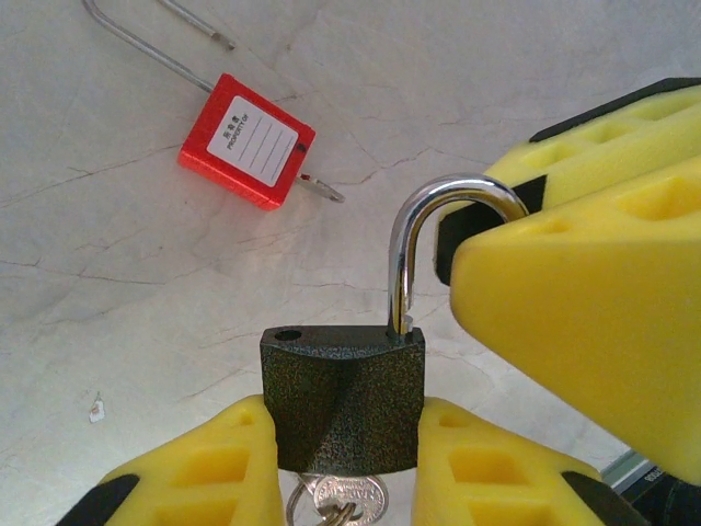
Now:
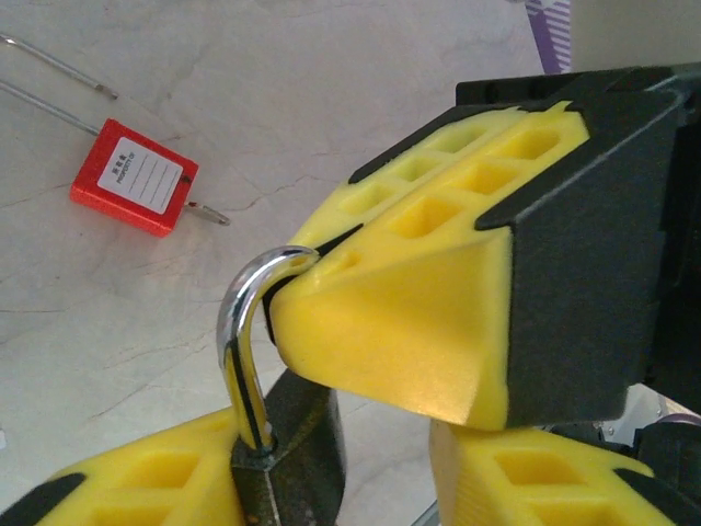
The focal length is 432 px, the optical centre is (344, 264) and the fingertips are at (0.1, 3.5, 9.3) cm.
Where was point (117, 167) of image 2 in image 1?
[229, 130]
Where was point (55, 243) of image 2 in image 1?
[160, 211]
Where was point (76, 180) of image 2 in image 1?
[185, 142]
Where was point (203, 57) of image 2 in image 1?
[328, 2]
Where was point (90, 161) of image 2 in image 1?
[201, 122]
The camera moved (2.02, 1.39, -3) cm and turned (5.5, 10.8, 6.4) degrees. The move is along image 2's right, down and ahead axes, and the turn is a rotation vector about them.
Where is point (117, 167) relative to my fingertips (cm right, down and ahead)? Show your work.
In image 1: (229, 130)
Lens distortion: small
Without the rotation = (229, 130) rotated by (-5.5, -10.8, -6.4) degrees = (127, 185)
Disparity in y = 185 − 167 = 18 px
Pixels from centre = 185 − 264 = -79 px
Depth = (focal length × move down − pixels from centre × move ahead) ÷ disparity = (432 × 1.39 − (-79) × (-3)) ÷ 18 = (600.48 − 237) ÷ 18 = 363.48 ÷ 18 = 20.2 cm
Right of the camera = (x − centre x) × depth ÷ focal length = (117 − 344) × 20.2 ÷ 432 = -10.6 cm
Down from the camera = (y − centre y) × depth ÷ focal length = (167 − 264) × 20.2 ÷ 432 = -4.5 cm
From the fingertips = (right, down, depth) − fingertips = (-10.6, -4.5, 20.2) − (0.1, 3.5, 9.3) = (-10.7, -8.0, 10.9) cm
Between the fingers? no
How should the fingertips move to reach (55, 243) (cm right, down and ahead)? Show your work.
In image 1: (160, 211)
Lens distortion: small
Without the rotation = (160, 211) rotated by (-5.5, -10.8, -6.4) degrees = (52, 277)
Disparity in y = 277 − 243 = 34 px
Pixels from centre = 277 − 264 = 13 px
Depth = (focal length × move down − pixels from centre × move ahead) ÷ disparity = (432 × 1.39 − 13 × (-3)) ÷ 34 = (600.48 − (-39)) ÷ 34 = 639.48 ÷ 34 = 18.8 cm
Right of the camera ≈ -12.8 cm
Down from the camera ≈ -0.9 cm
From the fingertips = (right, down, depth) − fingertips = (-12.8, -0.9, 18.8) − (0.1, 3.5, 9.3) = (-12.9, -4.4, 9.5) cm
Between the fingers? no
